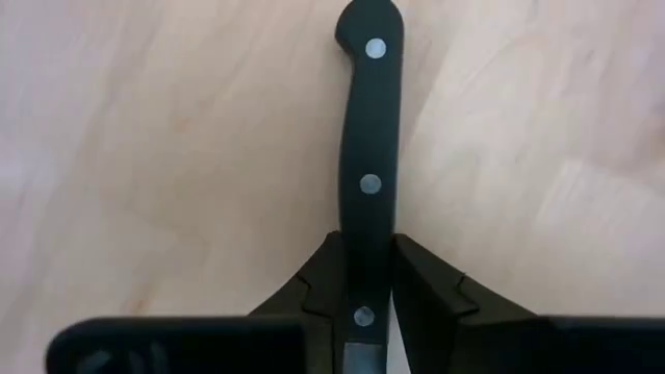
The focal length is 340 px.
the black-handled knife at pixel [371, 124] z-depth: 83 mm
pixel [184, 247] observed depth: 88 mm
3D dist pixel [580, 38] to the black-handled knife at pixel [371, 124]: 58 mm
